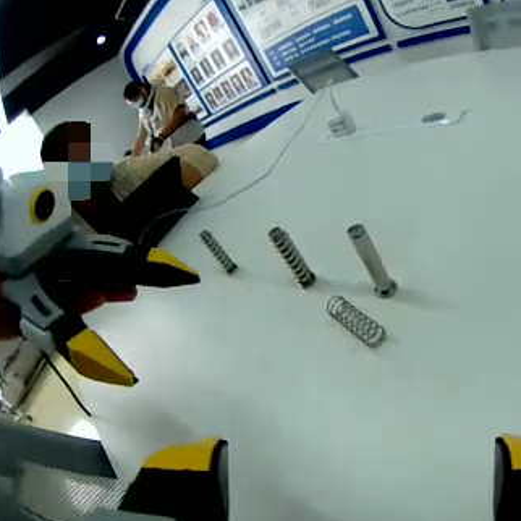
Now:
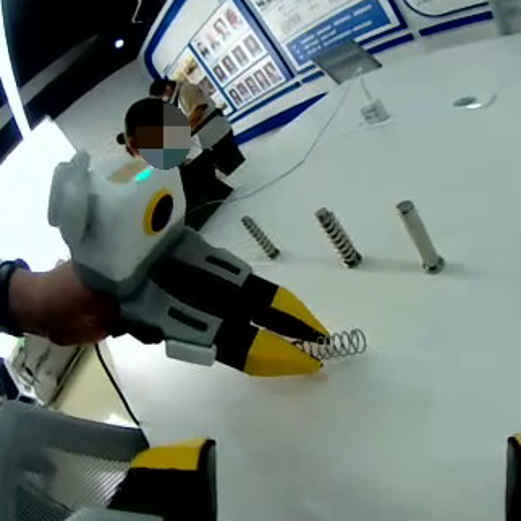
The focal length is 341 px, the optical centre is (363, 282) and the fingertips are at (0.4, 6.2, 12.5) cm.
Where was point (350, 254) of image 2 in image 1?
[304, 274]
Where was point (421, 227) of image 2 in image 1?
[373, 251]
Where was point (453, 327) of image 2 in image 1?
[405, 354]
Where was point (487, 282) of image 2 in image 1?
[441, 308]
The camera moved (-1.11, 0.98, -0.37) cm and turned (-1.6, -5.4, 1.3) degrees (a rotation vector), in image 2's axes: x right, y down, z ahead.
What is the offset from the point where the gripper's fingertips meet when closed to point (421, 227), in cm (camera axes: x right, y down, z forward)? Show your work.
In image 1: (373, 251)
Lens distortion: too large to triangulate
Depth ≈ 22.3 cm
Right of the camera = (x - centre x) · depth / focal length = (421 - 363) · 22.3 / 341 = 3.8 cm
Down from the camera = (y - centre y) · depth / focal length = (227 - 282) · 22.3 / 341 = -3.6 cm
From the fingertips = (right, down, depth) - fingertips = (3.8, -3.6, 22.3) - (0.4, 6.2, 12.5) = (3.4, -9.8, 9.8) cm
Between the fingers? no
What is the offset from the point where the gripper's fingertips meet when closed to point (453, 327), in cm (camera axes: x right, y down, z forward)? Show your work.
In image 1: (405, 354)
Lens distortion: small
Corrected for the turn = (405, 354) rotated by (1.6, 5.4, -1.3) degrees = (439, 344)
Disparity in y = 344 - 327 = 17 px
Pixels from centre = 344 - 282 = 62 px
Depth = (focal length · move down - pixels from centre · move ahead) / disparity = (341 · 0.98 - 62 · (-0.37)) / 17 = (334.18 - (-22.94)) / 17 = 357.12 / 17 = 21.0 cm
Right of the camera ≈ 5.8 cm
Down from the camera ≈ 2.9 cm
From the fingertips = (right, down, depth) - fingertips = (5.8, 2.9, 21.0) - (0.4, 6.2, 12.5) = (5.4, -3.3, 8.5) cm
Between the fingers? no
